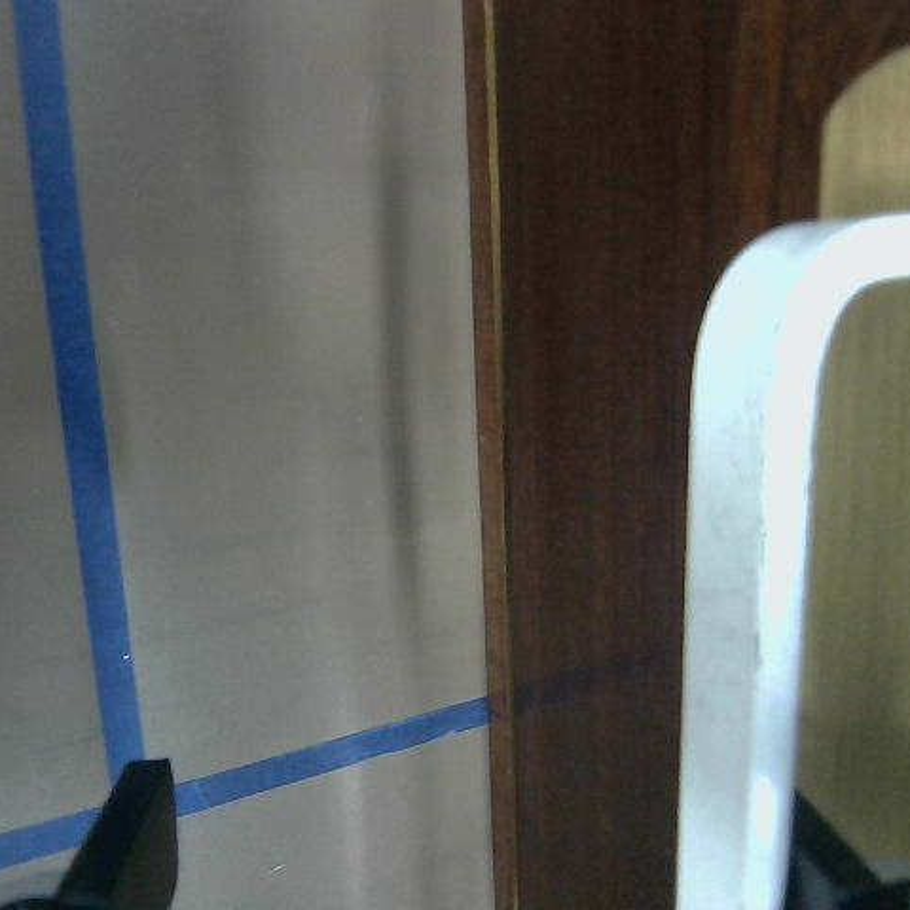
Please state the horizontal and vertical adjustment that aligns the gripper's axis with the white handle at (782, 298). Answer in metres. Reply in plain English.
Translate 0.045 m right and 0.083 m up.
i need the depth for the white handle at (782, 298)
Answer in metres. Reply in plain English.
It's about 0.122 m away.
